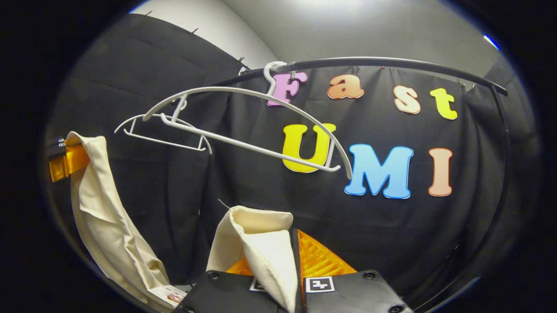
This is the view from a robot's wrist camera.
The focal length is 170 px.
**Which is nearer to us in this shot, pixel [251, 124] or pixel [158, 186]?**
Going with pixel [158, 186].

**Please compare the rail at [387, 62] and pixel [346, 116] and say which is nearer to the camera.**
The rail at [387, 62] is closer to the camera.

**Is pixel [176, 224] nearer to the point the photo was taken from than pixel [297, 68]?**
No

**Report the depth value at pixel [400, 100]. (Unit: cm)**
Roughly 72.9 centimetres from the viewpoint.

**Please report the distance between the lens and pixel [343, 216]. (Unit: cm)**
The depth is 72.1 centimetres.

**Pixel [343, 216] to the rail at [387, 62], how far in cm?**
The distance is about 76.2 centimetres.

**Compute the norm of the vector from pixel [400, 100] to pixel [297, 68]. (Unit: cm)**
Roughly 86.4 centimetres in a straight line.

